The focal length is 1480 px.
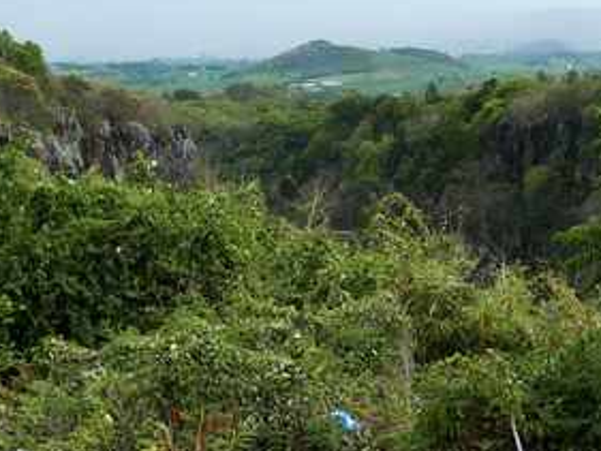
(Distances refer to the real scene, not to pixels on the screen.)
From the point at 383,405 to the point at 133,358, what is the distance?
1.41m

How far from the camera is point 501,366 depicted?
770 centimetres

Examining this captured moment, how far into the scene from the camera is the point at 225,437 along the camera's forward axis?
752cm

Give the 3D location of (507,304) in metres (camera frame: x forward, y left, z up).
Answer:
(10.86, -1.51, -0.58)

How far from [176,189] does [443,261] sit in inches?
89.2

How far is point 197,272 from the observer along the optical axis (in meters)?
10.9

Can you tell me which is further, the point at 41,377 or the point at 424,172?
the point at 424,172

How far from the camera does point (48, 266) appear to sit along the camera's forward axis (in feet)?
34.2

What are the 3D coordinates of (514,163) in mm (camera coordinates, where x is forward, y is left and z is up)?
(56451, -8086, 2345)

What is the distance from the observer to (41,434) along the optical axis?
7418 mm

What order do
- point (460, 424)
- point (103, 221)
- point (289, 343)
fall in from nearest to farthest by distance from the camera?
point (460, 424) < point (289, 343) < point (103, 221)

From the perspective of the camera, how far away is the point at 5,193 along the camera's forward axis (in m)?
10.9

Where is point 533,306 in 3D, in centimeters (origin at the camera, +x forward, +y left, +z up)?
(1115, -174, -61)

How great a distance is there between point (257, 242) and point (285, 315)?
2.20 m

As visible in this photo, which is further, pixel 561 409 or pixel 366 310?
pixel 366 310

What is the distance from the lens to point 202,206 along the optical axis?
11.2m

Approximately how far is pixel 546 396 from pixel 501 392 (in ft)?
1.37

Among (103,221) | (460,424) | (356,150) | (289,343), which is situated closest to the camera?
(460,424)

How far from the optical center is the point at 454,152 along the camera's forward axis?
193 feet

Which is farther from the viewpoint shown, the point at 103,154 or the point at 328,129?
the point at 328,129

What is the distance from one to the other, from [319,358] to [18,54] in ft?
173

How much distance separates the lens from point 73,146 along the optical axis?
1793 inches

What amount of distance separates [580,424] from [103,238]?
4.37 metres
